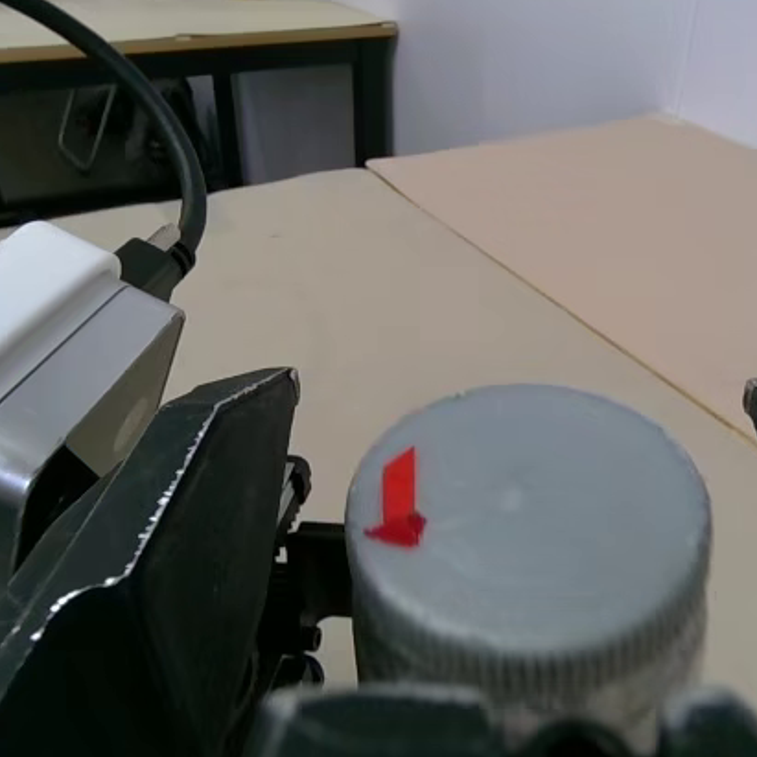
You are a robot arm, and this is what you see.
narrower than 16 mm, the round grey ribbed lid located at (x=555, y=570)?
Answer:
no
Give the depth of the round grey ribbed lid located at (x=555, y=570) relative to the camera.
Answer:
68 mm
